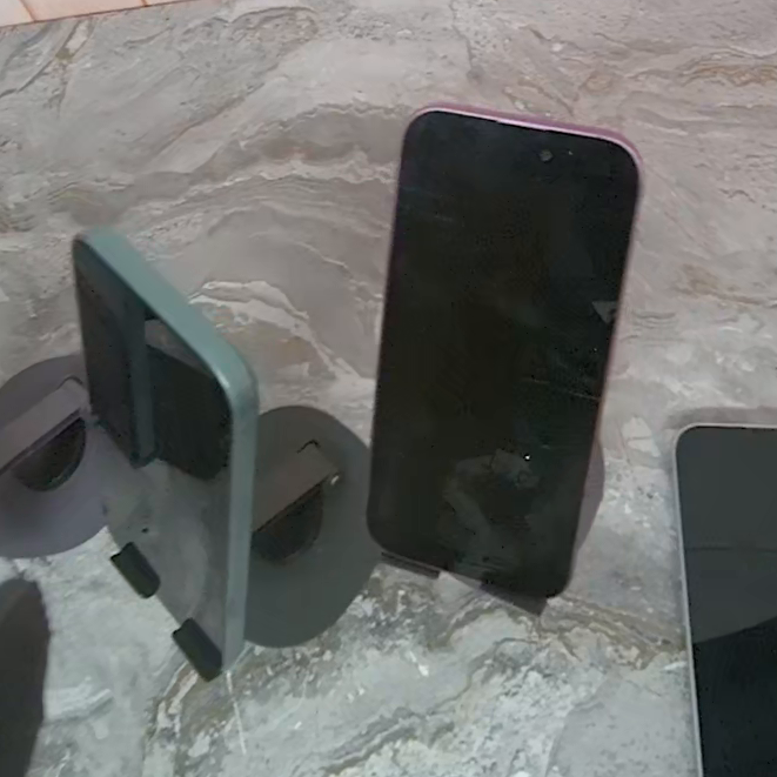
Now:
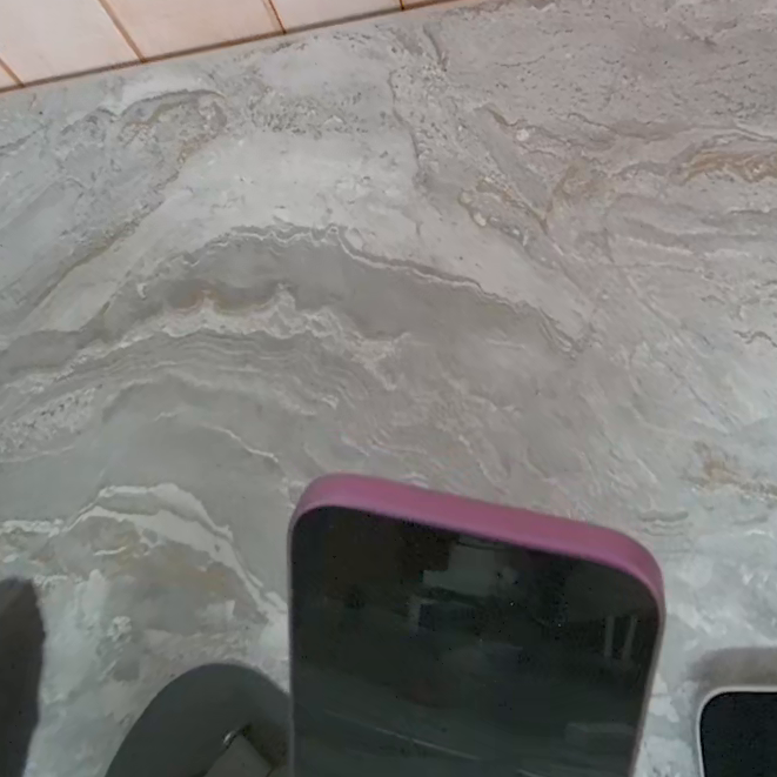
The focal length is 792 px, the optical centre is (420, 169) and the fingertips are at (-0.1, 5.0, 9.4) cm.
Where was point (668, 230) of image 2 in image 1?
[670, 117]
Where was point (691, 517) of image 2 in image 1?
[677, 316]
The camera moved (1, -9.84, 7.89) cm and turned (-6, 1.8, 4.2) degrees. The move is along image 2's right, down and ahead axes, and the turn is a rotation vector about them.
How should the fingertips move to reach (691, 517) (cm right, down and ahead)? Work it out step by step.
Match in image 1: (677, 316)
Lens distortion: small
Corrected for the turn = (677, 316) rotated by (6, -1.8, -4.2) degrees = (654, 213)
Disparity in y = 213 - 517 = -304 px
Pixels from centre = 213 - 169 = 44 px
Depth = (focal length * move down - pixels from centre * move ahead) / disparity = (792 * (-9.84) - 44 * 7.89) / (-304) = (-7793.28 - 347.16) / (-304) = -8140.44 / (-304) = 26.8 cm
Right of the camera ~ 9.2 cm
Down from the camera ~ 11.1 cm
From the fingertips = (right, down, depth) - fingertips = (9.2, 11.1, 26.8) - (-0.1, 5.0, 9.4) = (9.3, 6.1, 17.4) cm
If I closed now, would that point be between the fingertips? no
